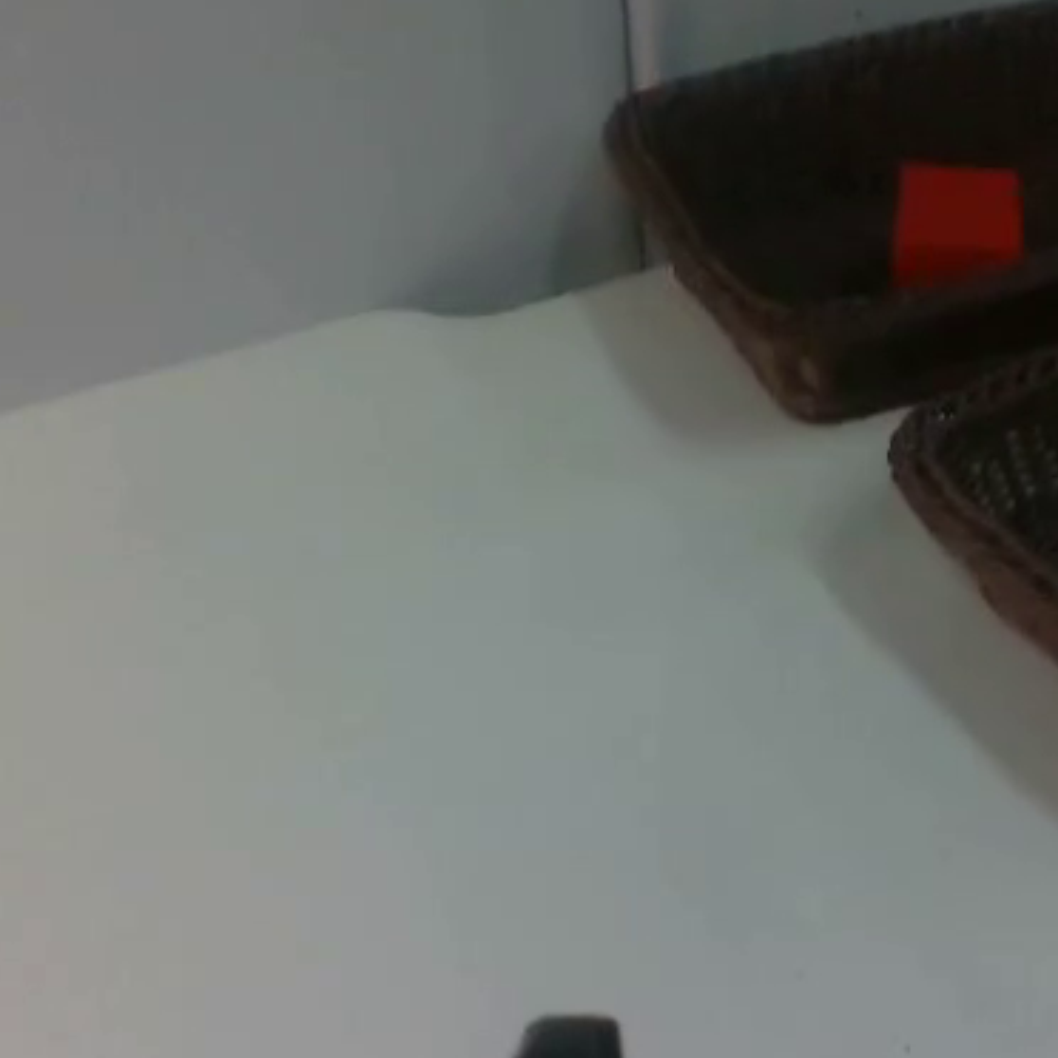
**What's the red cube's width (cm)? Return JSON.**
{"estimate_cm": 4.9}

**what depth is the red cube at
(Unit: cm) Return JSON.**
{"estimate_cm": 68.2}

